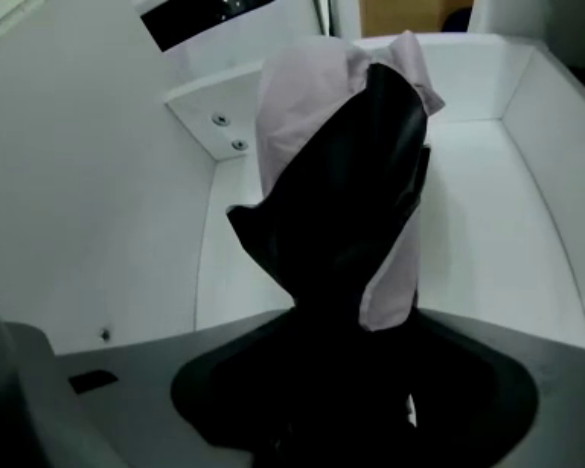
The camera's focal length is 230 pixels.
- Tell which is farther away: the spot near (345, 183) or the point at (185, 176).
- The point at (185, 176).
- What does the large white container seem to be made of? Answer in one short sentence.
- It seems to be made of smooth plastic.
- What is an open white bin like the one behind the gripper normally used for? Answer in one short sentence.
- It is normally used for holding or storing things.
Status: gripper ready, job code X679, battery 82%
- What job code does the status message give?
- Job code X679
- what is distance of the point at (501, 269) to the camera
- 11.6 centimetres.
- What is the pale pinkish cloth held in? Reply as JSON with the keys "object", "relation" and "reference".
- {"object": "pale pinkish cloth", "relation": "held in", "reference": "black gripper"}
